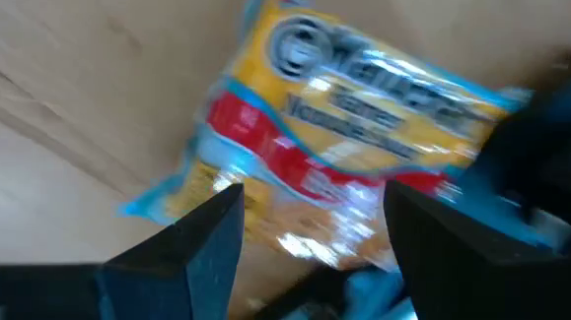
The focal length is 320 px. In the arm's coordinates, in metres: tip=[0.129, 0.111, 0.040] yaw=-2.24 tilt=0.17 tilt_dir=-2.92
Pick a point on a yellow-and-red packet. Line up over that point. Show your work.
Yellow-and-red packet: at (348, 162)
Spot straight below the gripper: (303, 166)
Offset right in the picture ≈ 0.019 m
Offset up in the picture ≈ 0.000 m
Picture right, in the arm's axes = (cos(yaw), sin(yaw)) = (cos(-2.24), sin(-2.24)) = (-0.620, -0.784)
Picture up, in the arm's axes = (-sin(yaw), cos(yaw)) = (0.784, -0.620)
Move = offset right * picture right + offset up * picture up = 0.019 * (-0.620, -0.784) + 0.000 * (0.784, -0.620) = (-0.012, -0.015) m
Goal = tip + move = (0.129, 0.111) + (-0.012, -0.015) = (0.117, 0.096) m
Length of the move = sqrt((-0.012)^2 + (-0.015)^2) = 0.019 m
Lined up before moving (within 0.02 m)? 0.019 < 0.02, so yes
